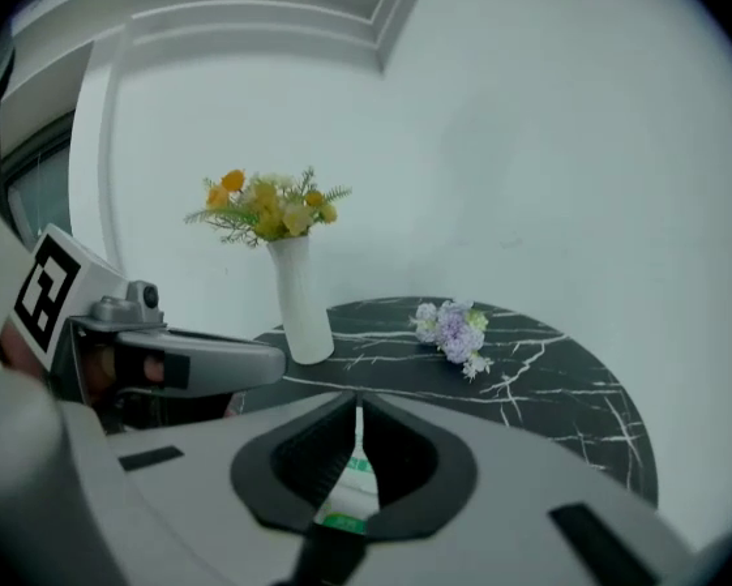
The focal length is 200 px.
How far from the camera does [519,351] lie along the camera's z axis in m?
0.310

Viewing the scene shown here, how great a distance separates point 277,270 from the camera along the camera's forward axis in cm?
33.2

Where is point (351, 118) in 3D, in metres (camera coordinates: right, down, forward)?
(-0.050, -0.615, 0.563)

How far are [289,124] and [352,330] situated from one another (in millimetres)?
641

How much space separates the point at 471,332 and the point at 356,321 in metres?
0.306

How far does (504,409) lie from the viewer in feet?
0.692

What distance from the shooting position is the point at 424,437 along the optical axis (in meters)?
0.060

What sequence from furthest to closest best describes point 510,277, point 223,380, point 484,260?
point 484,260 → point 510,277 → point 223,380

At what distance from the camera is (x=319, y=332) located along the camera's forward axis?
36.8 centimetres

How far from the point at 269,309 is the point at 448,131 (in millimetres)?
767

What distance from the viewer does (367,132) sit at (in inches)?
23.71

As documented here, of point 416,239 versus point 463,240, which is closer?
point 463,240

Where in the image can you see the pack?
(347, 491)

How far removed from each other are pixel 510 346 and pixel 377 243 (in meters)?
0.535

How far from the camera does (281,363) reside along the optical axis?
0.122 metres

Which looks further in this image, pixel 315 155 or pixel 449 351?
pixel 315 155

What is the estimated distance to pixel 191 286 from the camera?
1.424 feet

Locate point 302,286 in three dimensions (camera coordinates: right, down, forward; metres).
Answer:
(-0.114, -0.012, 0.341)
